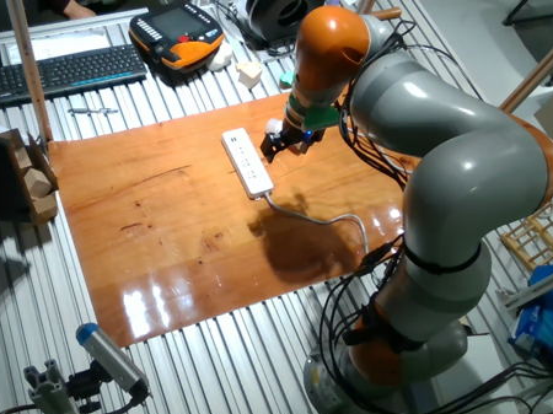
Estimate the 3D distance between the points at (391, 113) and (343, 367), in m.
0.461
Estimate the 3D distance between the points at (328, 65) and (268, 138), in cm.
28.8
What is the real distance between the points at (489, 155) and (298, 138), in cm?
54.1
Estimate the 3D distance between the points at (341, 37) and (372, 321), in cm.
48.1
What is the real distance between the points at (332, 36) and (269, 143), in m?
0.335
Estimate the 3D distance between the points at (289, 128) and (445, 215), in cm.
54.5
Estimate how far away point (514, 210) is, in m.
0.708
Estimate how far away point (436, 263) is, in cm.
78.4
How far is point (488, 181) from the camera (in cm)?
68.7
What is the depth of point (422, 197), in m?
0.722
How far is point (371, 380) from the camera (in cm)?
96.2
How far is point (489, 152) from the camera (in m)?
0.704
